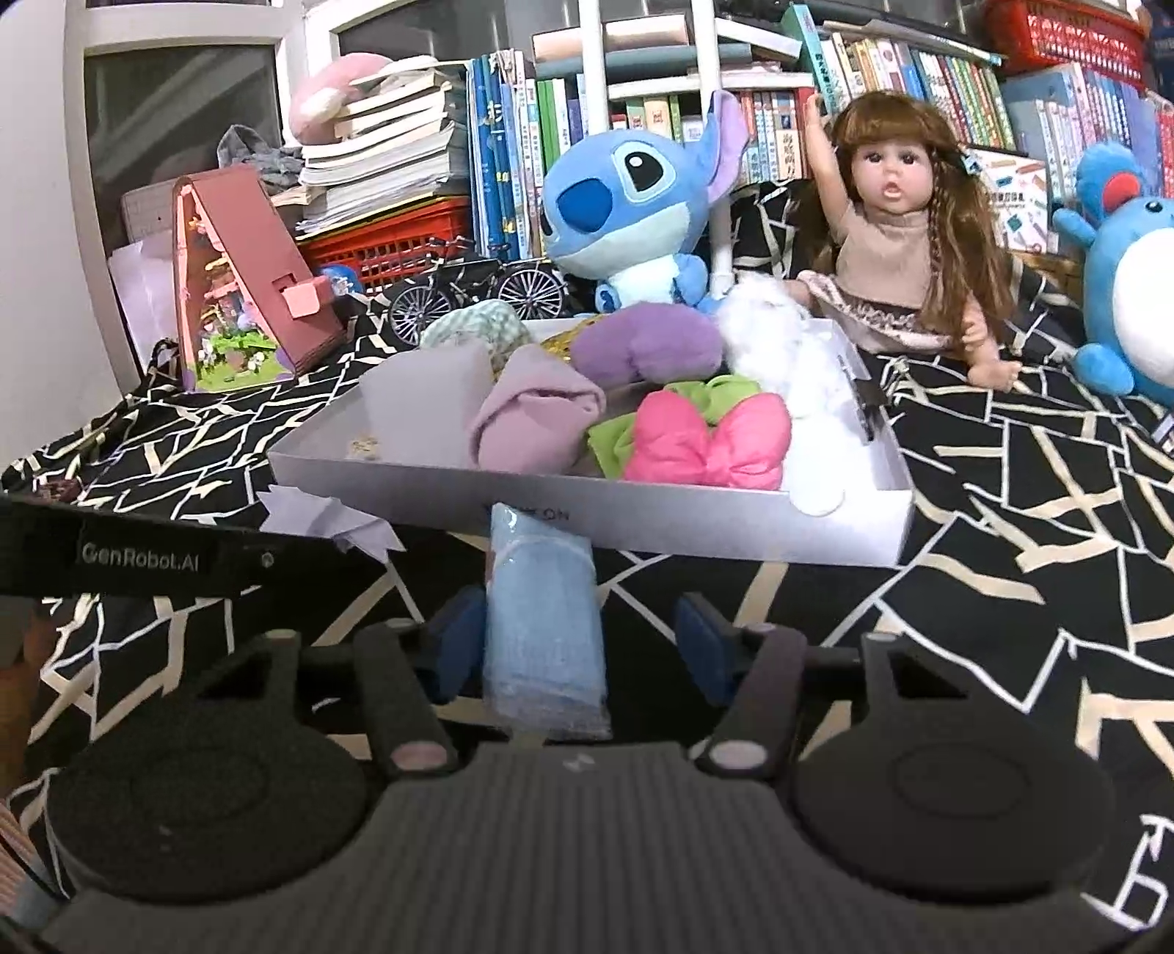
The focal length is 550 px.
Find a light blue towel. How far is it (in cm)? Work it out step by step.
Pixel: (544, 641)
Endpoints: (488, 623), (599, 618)
Size in the image = √((599 − 488)² + (623 − 618)²) = 111 px
Actual size ≈ 2.9 cm
Depth = focal length × actual size / size in the image = 550 × 2.9 / 111 = 14.4 cm
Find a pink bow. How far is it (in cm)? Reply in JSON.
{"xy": [674, 448], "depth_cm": 19.6}
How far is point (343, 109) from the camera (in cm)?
50.5
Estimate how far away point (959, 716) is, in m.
0.06
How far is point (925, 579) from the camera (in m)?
0.18
